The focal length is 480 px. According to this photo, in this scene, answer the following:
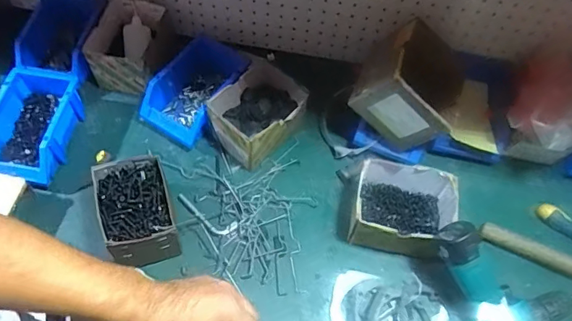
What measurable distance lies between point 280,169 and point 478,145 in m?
0.339

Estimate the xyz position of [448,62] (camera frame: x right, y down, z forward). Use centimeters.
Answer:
(26.3, -15.8, 76.8)

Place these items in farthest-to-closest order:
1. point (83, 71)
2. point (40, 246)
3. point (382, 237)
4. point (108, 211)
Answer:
point (83, 71), point (382, 237), point (108, 211), point (40, 246)

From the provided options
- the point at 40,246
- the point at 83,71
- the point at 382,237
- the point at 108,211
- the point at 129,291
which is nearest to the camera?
the point at 40,246

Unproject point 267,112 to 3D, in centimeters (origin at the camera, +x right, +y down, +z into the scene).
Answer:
(-3.2, -8.5, 84.0)

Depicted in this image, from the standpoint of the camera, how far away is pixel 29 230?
1.336ft

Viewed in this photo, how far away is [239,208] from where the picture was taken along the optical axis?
2.553 feet

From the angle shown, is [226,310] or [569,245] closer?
[226,310]

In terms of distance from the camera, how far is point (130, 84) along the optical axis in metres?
0.853

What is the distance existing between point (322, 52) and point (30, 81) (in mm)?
534

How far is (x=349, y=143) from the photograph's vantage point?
0.826 metres

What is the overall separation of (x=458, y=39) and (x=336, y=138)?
0.933 ft

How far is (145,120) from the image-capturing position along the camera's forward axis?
2.766ft

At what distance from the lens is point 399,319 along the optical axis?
69.8 centimetres

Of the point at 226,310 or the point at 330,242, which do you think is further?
the point at 330,242

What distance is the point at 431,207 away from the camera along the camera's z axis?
77.5 centimetres

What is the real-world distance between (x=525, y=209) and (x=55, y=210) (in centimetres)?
77.9

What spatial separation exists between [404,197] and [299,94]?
0.249 meters

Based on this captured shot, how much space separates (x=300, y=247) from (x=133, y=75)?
0.416 metres

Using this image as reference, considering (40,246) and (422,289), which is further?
(422,289)

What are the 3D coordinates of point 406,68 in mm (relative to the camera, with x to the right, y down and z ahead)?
(196, -150, 775)

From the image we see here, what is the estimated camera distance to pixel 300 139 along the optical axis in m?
0.859

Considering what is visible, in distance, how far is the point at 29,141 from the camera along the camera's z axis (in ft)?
2.675
